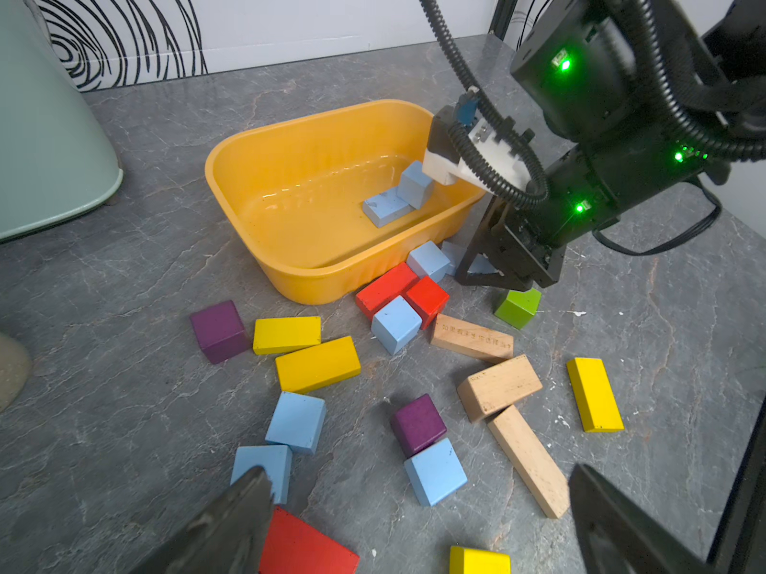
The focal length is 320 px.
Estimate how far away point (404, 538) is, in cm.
21.7
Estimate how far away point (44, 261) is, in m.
0.26
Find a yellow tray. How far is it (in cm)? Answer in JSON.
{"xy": [260, 198], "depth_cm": 32.8}
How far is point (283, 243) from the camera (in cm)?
31.2
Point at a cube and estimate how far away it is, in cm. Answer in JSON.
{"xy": [434, 472], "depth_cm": 21.4}
